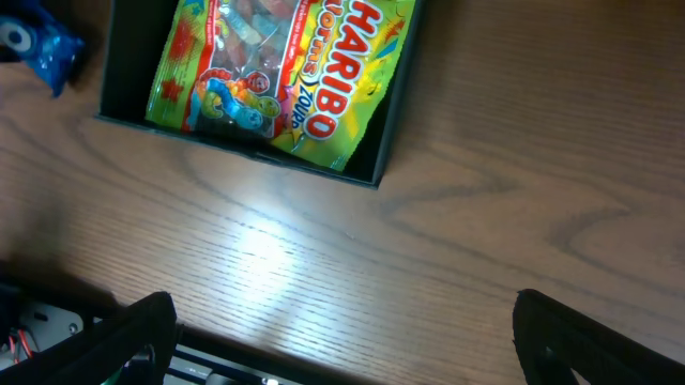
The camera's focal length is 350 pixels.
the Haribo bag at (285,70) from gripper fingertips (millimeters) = 221
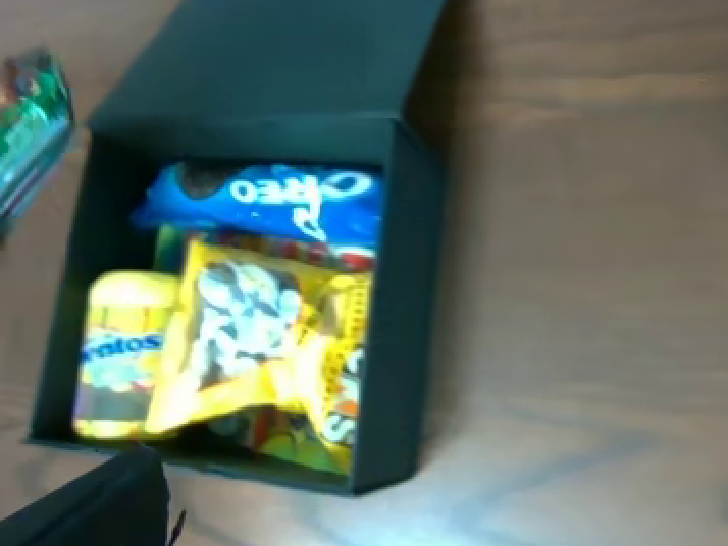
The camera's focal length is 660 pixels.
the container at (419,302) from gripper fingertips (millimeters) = 270
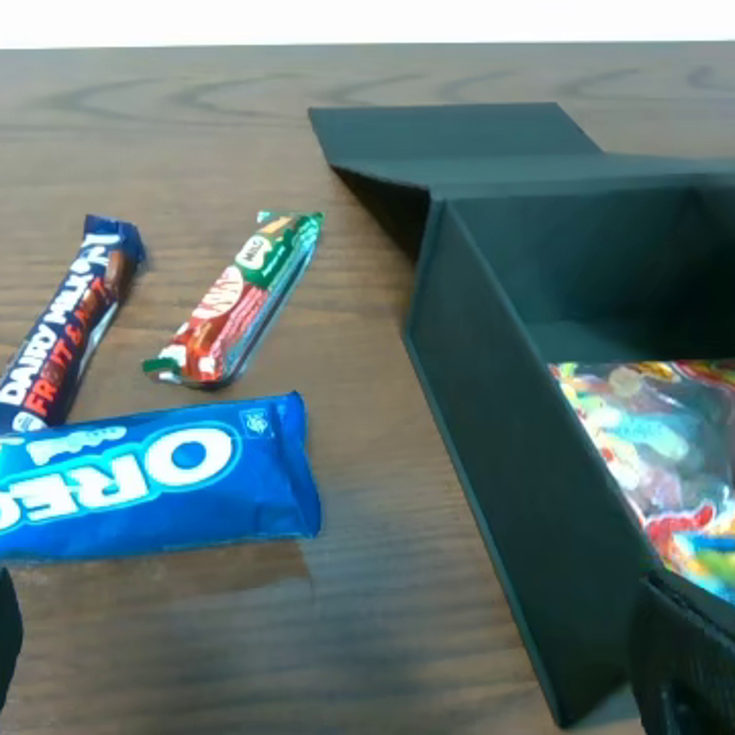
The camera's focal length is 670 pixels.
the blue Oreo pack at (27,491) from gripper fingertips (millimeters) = 145
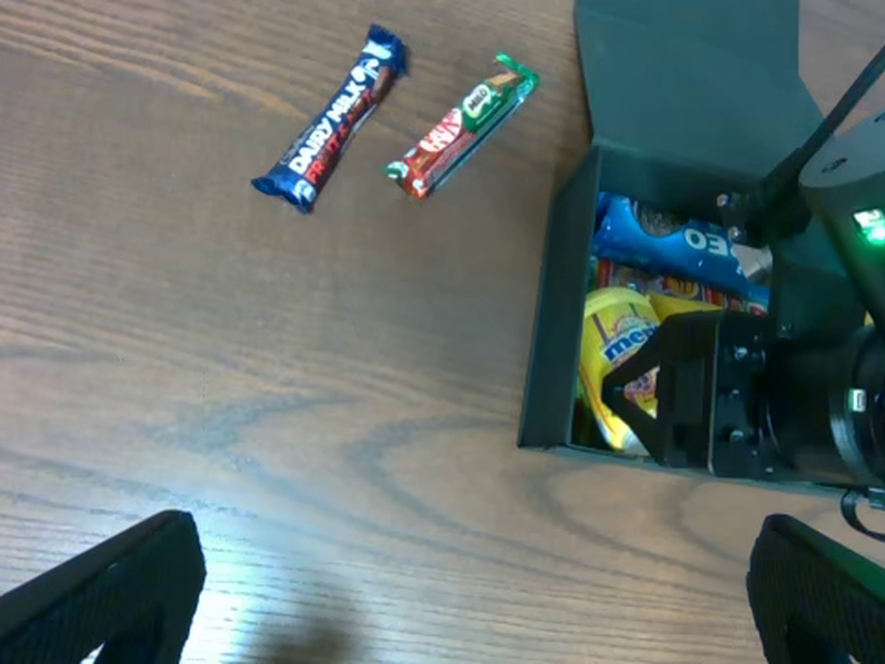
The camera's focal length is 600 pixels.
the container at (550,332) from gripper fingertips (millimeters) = 287
